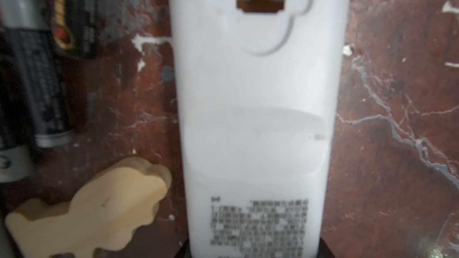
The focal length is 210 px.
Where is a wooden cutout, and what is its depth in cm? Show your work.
Location: (113, 205)
Edge pixels: (20, 250), (169, 185)
Apparent size = sqrt((169 - 20)^2 + (250 - 185)^2) = 163 px
Actual size: about 5.8 cm
Depth = focal length * actual size / apparent size = 210 * 5.8 / 163 = 7.5 cm
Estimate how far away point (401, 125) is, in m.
0.093
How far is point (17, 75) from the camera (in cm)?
6.3
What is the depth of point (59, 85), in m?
0.066
